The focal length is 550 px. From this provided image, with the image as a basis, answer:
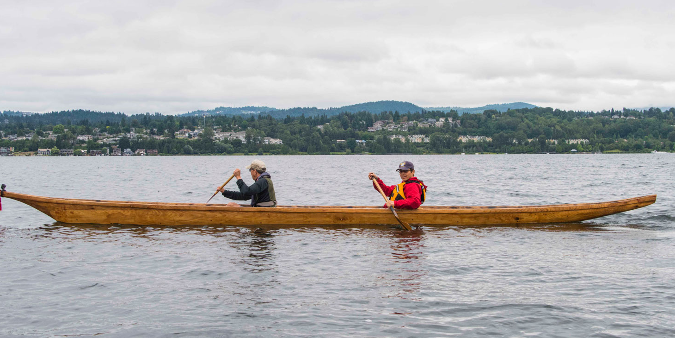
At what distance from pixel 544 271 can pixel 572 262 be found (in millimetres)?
1068

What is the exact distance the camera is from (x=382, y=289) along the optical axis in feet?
28.9

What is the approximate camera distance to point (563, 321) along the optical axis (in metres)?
7.25

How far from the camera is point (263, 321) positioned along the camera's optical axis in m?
7.32

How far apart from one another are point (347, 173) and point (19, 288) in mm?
53742

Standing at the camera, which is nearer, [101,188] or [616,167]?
[101,188]

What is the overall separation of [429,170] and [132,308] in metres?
65.1

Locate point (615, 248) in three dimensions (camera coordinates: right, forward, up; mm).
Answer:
(6188, 12320, -1775)

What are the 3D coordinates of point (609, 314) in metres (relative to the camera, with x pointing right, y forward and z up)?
(3.69, 7.51, -1.97)

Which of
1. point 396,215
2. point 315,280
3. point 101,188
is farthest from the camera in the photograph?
point 101,188

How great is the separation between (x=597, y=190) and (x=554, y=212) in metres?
18.7

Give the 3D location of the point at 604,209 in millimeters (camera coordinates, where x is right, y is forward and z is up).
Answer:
(7710, 15951, -1154)

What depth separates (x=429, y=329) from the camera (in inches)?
276

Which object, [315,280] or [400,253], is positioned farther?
[400,253]

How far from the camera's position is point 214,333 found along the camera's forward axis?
6.89m

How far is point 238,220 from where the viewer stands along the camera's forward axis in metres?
15.3

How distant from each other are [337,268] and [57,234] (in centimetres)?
864

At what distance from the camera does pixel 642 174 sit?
51033 millimetres

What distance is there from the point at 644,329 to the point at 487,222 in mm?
8761

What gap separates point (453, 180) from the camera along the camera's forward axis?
1819 inches

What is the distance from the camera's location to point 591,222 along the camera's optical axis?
17.2 m

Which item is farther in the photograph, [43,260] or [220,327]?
[43,260]

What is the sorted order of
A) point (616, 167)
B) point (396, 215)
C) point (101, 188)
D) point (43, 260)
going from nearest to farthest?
point (43, 260)
point (396, 215)
point (101, 188)
point (616, 167)
